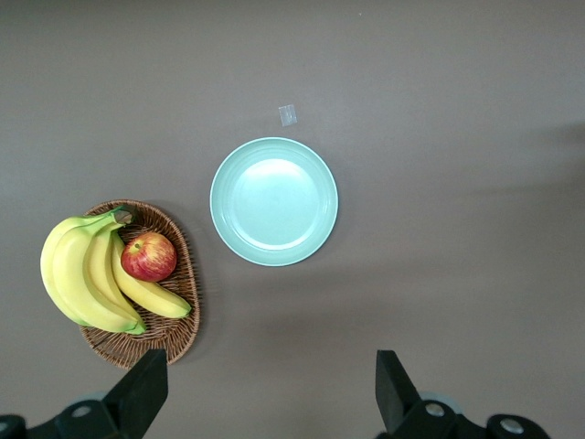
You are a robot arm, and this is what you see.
How much distance separates the camera from the pale mint-green plate at pixel x=274, y=201, in millimeters? Answer: 563 millimeters
Side offset from my fingertips to the brown wicker basket at pixel x=183, y=274, in millimeters? Answer: left: 170 millimeters
How far in the gripper's pointing direction does the brown wicker basket at pixel x=183, y=274 lie beyond the fingertips, in millimeters? Answer: 398 millimeters
